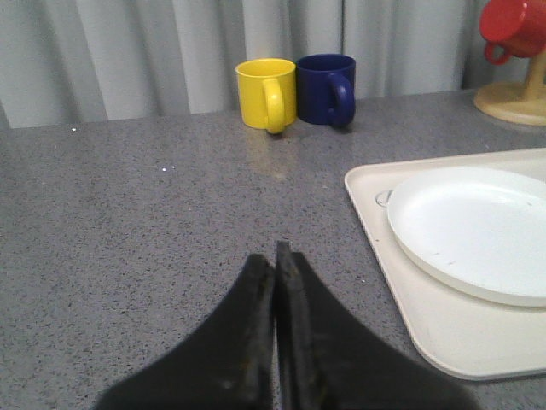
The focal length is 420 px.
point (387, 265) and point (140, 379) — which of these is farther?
point (387, 265)

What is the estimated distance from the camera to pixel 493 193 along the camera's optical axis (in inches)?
17.32

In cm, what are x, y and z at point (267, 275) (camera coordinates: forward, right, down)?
(10.7, -0.2, 2.3)

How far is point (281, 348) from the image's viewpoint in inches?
4.21

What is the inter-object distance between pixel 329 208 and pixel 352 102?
0.626ft

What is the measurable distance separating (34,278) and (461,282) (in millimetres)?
364

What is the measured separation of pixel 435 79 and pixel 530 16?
184 millimetres

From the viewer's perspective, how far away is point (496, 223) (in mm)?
400

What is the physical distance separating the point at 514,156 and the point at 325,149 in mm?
223

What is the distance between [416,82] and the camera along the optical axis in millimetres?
703

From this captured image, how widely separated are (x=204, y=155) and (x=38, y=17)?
0.329m

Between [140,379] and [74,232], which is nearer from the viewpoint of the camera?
[140,379]

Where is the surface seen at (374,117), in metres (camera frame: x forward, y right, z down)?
(0.636, 0.154, -0.104)

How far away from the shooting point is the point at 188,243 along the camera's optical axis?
0.407 metres

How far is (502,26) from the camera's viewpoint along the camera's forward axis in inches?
21.07

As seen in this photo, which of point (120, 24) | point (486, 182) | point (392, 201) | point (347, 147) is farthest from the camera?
point (120, 24)

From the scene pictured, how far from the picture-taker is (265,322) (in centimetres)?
9.1

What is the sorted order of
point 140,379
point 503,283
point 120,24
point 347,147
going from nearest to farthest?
1. point 140,379
2. point 503,283
3. point 347,147
4. point 120,24

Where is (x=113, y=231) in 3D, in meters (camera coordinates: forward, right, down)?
(0.429, -0.163, 0.047)

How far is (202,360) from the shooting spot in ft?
0.221

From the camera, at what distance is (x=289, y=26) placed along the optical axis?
2.153 feet

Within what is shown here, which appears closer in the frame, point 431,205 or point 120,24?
point 431,205

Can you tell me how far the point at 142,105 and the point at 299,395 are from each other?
0.675 m
